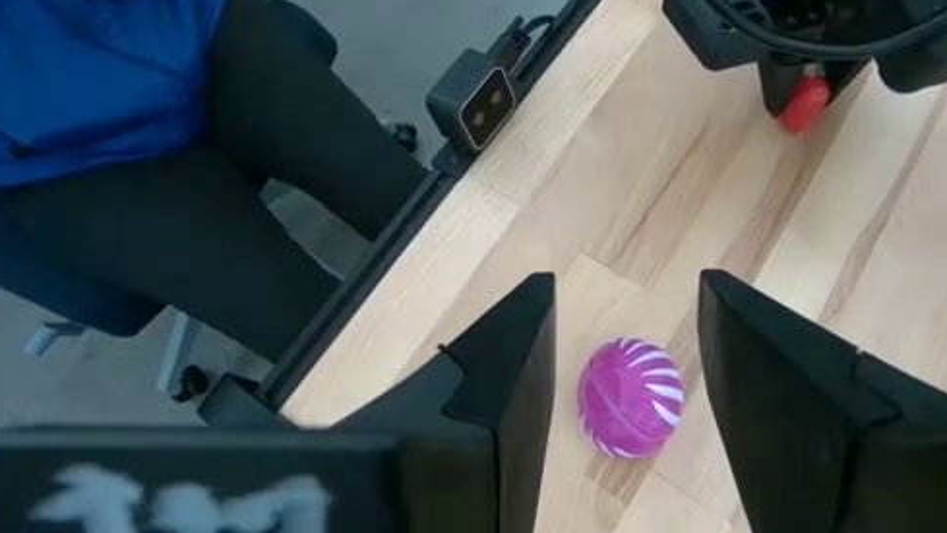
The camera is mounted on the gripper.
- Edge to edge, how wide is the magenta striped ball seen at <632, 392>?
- 4.9 centimetres
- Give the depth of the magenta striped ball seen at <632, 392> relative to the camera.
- 28.9 centimetres
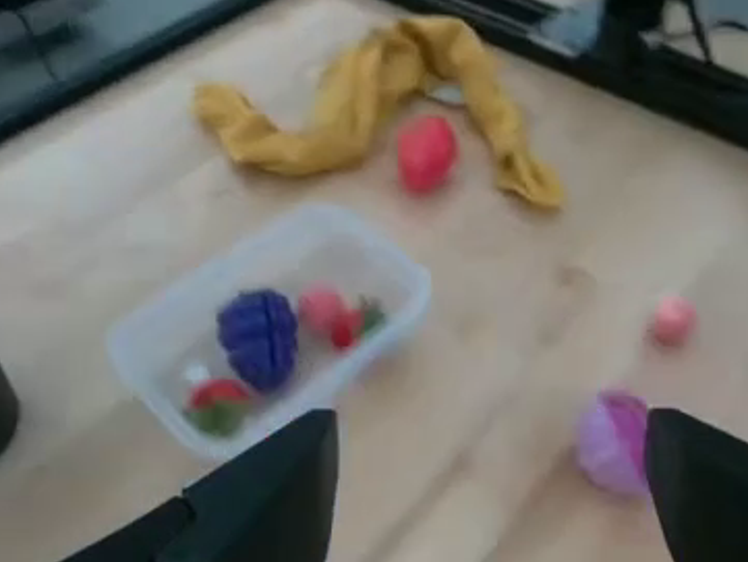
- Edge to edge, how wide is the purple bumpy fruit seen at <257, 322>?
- 4.5 centimetres
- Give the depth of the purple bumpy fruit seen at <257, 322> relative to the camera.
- 40.1 centimetres
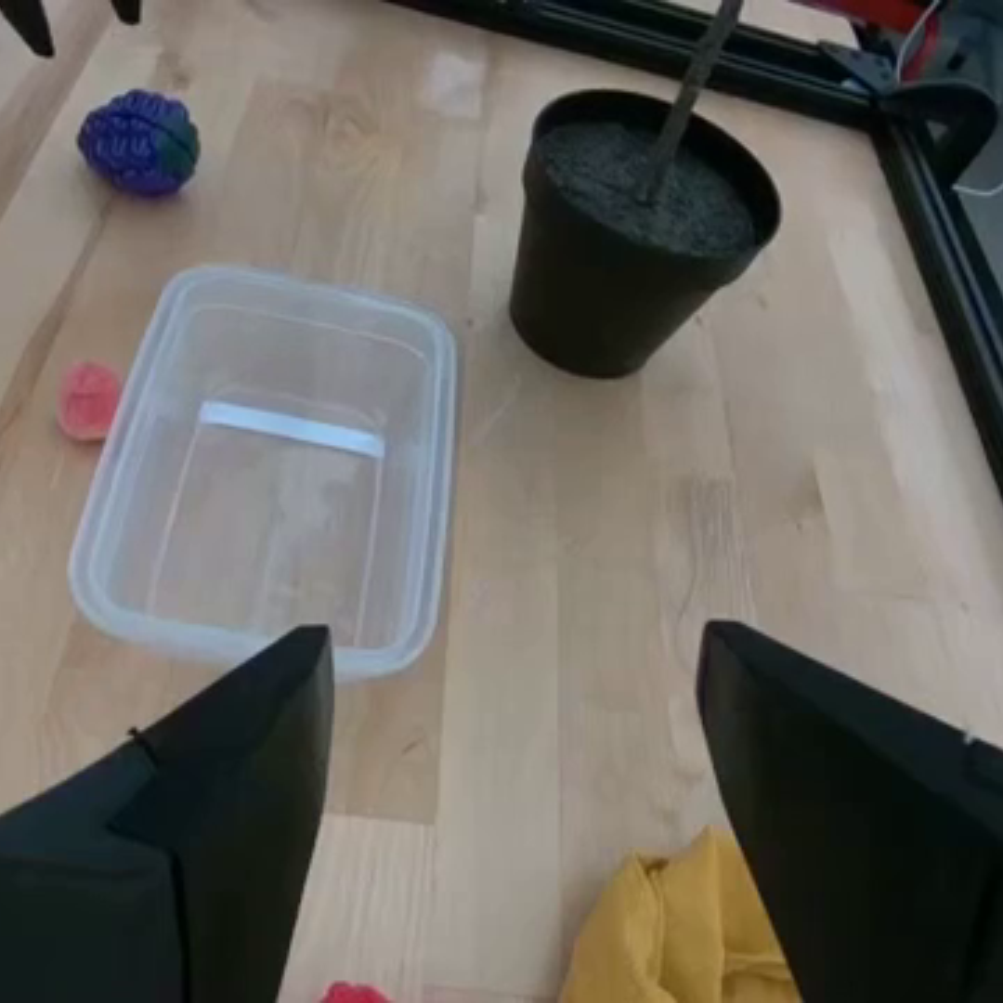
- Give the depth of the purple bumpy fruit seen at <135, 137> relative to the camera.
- 43.2 centimetres
